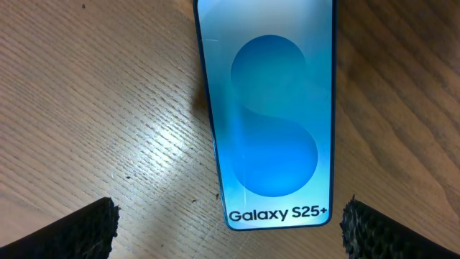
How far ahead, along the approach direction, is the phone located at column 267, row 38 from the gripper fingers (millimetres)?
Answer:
67 millimetres
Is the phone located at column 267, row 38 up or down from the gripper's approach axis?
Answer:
up
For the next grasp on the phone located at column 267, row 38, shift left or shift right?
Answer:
right
